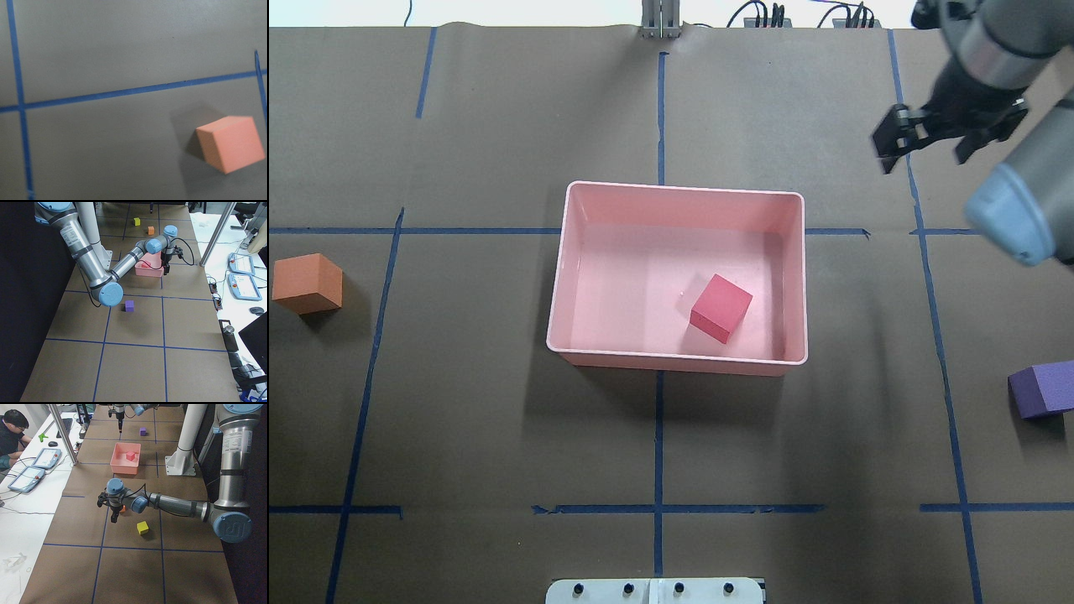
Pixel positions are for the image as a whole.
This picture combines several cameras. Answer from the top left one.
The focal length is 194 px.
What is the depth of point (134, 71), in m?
0.322
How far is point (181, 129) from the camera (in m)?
0.323
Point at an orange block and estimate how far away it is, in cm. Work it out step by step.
Pixel: (232, 143)
Edge pixels: (202, 153), (258, 134)
Size in the image = sqrt((258 - 202)^2 + (153 - 134)^2) = 59 px
Physical size ≈ 8.8 cm
Depth = focal length * physical size / size in the image = 194 * 8.8 / 59 = 28.9 cm
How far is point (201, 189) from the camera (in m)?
0.319
